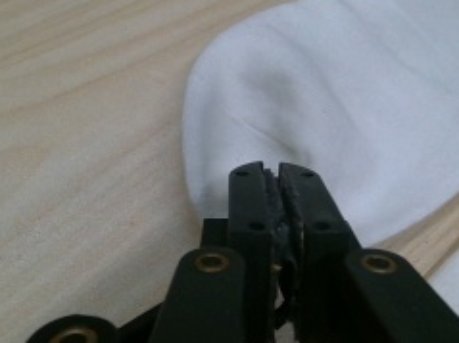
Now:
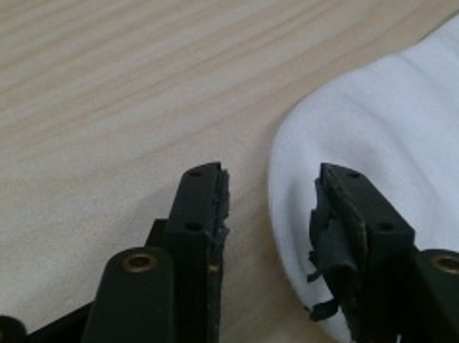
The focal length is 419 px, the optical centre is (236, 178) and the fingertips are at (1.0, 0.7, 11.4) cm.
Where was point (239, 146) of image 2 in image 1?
[158, 85]
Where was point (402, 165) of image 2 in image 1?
[318, 95]
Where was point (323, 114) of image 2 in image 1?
[245, 43]
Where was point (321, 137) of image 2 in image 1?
[240, 66]
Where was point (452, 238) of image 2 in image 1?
[364, 165]
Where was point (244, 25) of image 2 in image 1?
out of view
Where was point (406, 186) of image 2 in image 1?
[317, 114]
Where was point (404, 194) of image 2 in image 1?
[313, 121]
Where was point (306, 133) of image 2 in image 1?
[225, 61]
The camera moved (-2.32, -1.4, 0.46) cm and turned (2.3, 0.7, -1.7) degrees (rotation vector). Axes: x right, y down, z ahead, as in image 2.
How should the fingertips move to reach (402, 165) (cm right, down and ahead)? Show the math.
Same point in image 1: (318, 95)
Lens distortion: small
With the camera's turn undone = (318, 95) rotated by (-2.3, -0.7, 1.7) degrees = (314, 115)
Parallax in x = 314 - 402 = -88 px
Pixels from centre = 314 - 236 = 78 px
Depth = (focal length · move right - pixels from centre · move ahead) / parallax = (419 · (-2.32) - 78 · 0.46) / (-88) = (-972.08 - 35.88) / (-88) = -1007.96 / (-88) = 11.5 cm
Right of the camera = (x - centre x) · depth / focal length = (402 - 236) · 11.5 / 419 = 4.6 cm
Down from the camera = (y - centre y) · depth / focal length = (165 - 178) · 11.5 / 419 = -0.4 cm
From the fingertips = (right, down, depth) - fingertips = (4.6, -0.4, 11.5) - (1.0, 0.7, 11.4) = (3.6, -1.1, 0.1) cm
Would the fingertips close on that exact spot? maybe
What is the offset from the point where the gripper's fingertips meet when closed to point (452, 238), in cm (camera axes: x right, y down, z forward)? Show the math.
Same point in image 1: (364, 165)
Lens distortion: small
With the camera's turn undone = (364, 165) rotated by (-2.3, -0.7, 1.7) degrees = (358, 186)
Parallax in x = 358 - 452 = -94 px
Pixels from centre = 358 - 236 = 122 px
Depth = (focal length · move right - pixels from centre · move ahead) / parallax = (419 · (-2.32) - 122 · 0.46) / (-94) = (-972.08 - 56.12) / (-94) = -1028.2 / (-94) = 10.9 cm
Right of the camera = (x - centre x) · depth / focal length = (452 - 236) · 10.9 / 419 = 5.6 cm
Down from the camera = (y - centre y) · depth / focal length = (238 - 178) · 10.9 / 419 = 1.6 cm
From the fingertips = (right, down, depth) - fingertips = (5.6, 1.6, 10.9) - (1.0, 0.7, 11.4) = (4.6, 0.9, -0.5) cm
Would the fingertips close on that exact spot? maybe
